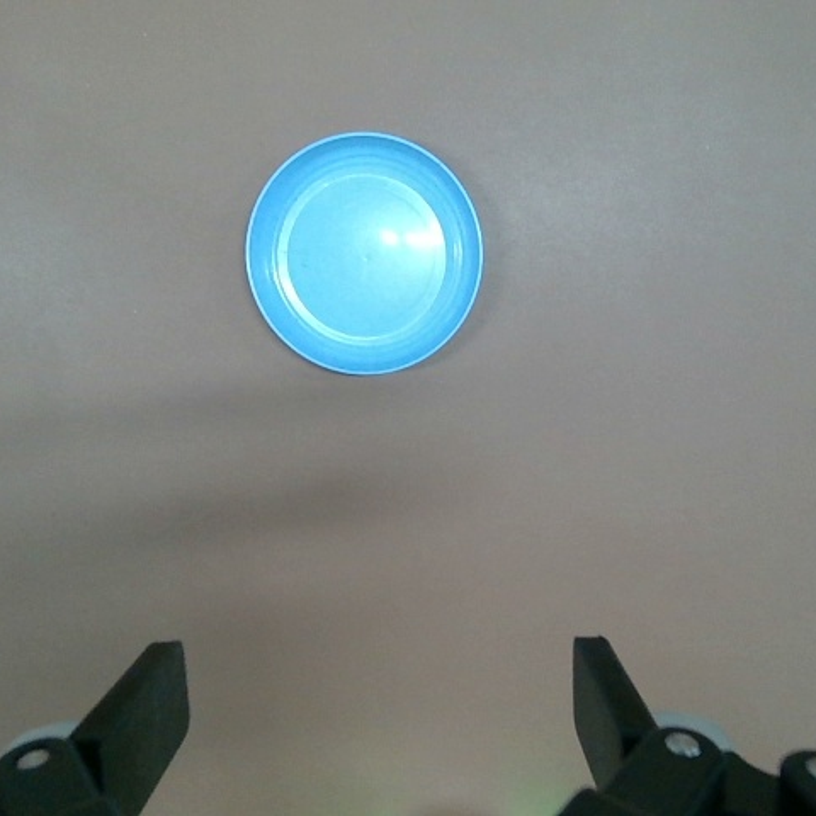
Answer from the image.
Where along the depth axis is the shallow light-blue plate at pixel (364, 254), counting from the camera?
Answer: 55.9 cm
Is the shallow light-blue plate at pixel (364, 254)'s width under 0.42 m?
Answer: Yes
